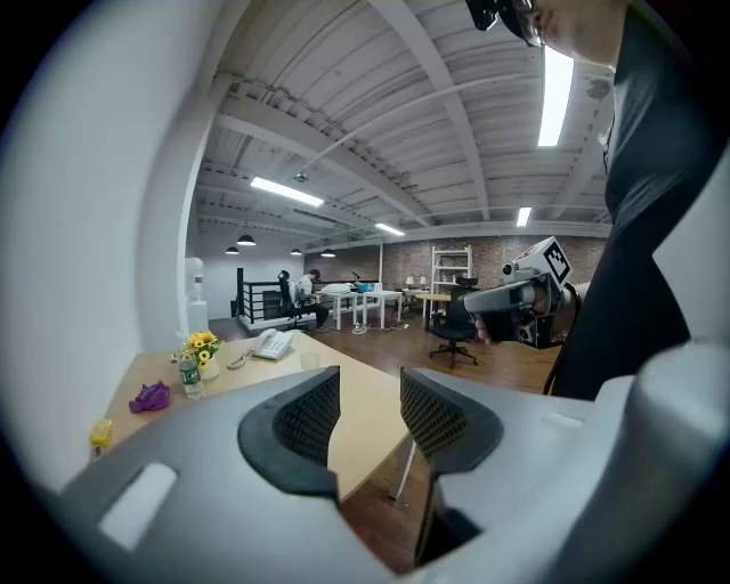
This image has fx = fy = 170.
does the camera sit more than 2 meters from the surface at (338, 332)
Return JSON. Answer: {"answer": true}
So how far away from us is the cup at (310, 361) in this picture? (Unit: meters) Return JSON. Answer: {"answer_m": 0.59}
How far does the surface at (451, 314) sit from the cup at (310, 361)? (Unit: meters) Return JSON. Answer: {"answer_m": 2.21}
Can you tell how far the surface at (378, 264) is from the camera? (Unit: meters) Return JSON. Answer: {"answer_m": 5.74}
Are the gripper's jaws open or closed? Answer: Open, with nothing between them
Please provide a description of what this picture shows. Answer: A fisheye view past a gripper's black textured jaws shows a light wooden table holding a telephone, flowers, a bottle and a purple item, with a person in dark clothing holding another device at the right and an office with desks and chairs in the background.
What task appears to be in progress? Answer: Operating hand-held grippers near a table
